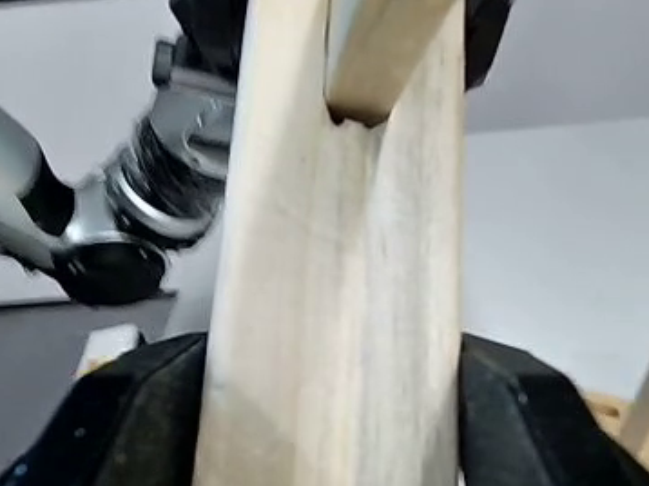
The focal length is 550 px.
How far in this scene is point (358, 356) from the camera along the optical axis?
0.283 feet

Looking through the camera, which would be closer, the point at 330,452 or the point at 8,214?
the point at 330,452

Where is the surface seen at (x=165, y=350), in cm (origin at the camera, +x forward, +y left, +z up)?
(8.7, 2.5, -1.7)

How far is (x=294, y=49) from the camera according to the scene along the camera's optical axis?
0.361 ft

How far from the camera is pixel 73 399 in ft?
0.228

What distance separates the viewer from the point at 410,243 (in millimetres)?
94

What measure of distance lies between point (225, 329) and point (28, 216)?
1.063 feet

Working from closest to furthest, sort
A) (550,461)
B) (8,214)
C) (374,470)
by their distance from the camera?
(550,461)
(374,470)
(8,214)

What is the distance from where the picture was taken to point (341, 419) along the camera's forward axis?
0.269 ft

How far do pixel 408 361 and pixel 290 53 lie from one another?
6.2 cm

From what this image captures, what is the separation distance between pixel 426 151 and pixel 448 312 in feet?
0.097

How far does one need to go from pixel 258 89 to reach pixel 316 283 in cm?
3.9

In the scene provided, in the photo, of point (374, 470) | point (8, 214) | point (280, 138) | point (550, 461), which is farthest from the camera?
point (8, 214)

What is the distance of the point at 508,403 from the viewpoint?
7.0 centimetres

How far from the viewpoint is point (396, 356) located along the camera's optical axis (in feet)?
0.284

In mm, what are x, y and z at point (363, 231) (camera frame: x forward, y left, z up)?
(94, -7, 2)

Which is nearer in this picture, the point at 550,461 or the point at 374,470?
the point at 550,461

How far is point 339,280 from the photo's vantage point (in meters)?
0.091

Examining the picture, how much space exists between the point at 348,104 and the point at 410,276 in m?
0.032

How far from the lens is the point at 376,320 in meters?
0.089

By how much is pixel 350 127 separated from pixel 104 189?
31.2 cm

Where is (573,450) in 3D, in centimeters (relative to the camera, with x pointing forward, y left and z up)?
(6.0, -2.9, -2.4)
